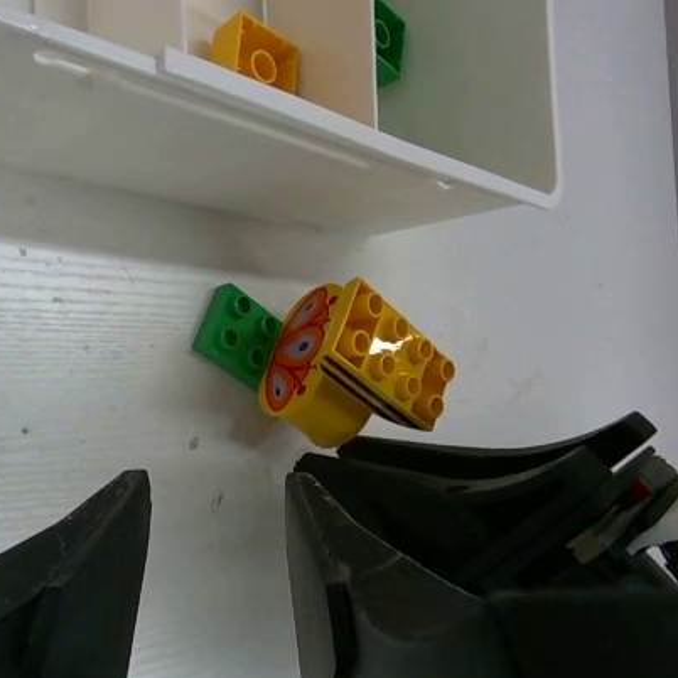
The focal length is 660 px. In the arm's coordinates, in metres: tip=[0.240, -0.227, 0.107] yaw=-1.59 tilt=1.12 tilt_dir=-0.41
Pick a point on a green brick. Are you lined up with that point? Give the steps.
Green brick: at (235, 333)
Spot straight below the gripper: (50, 484)
Offset right in the image ≈ 0.073 m
Offset up in the image ≈ 0.061 m
Image right, in the arm's axes = (cos(yaw), sin(yaw)) = (cos(-1.59), sin(-1.59)) = (-0.019, -1.000)
Image up, in the arm's axes = (-sin(yaw), cos(yaw)) = (1.000, -0.019)
Move = offset right × image right + offset up × image up = 0.073 × (-0.019, -1.000) + 0.061 × (1.000, -0.019) = (0.060, -0.074) m
Goal = tip + move = (0.240, -0.227) + (0.060, -0.074) = (0.300, -0.301) m
Length of the move = √(0.060² + (-0.074)²) = 0.095 m
Lined up (within 0.02 m)? 0.095 ≥ 0.02, so no
